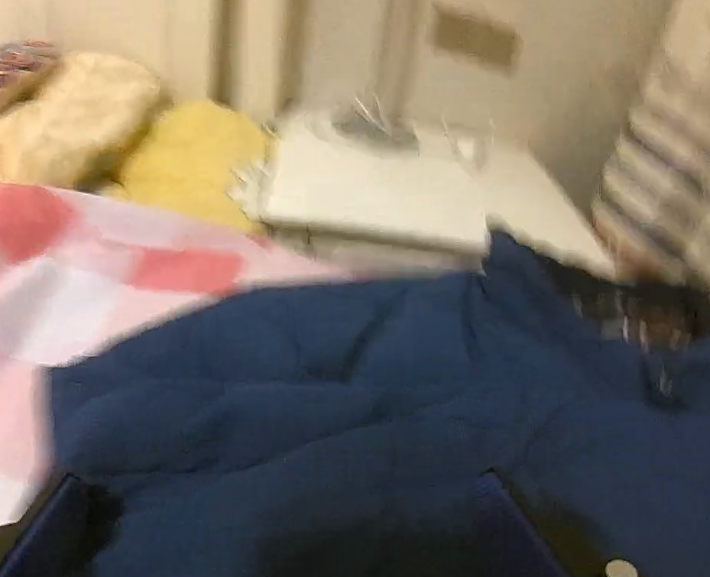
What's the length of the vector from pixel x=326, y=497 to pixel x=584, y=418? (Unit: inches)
Approximately 4.0 in.

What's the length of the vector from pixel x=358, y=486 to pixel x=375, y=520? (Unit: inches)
Approximately 0.5 in.

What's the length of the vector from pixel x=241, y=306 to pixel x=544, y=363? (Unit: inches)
Approximately 5.3 in.

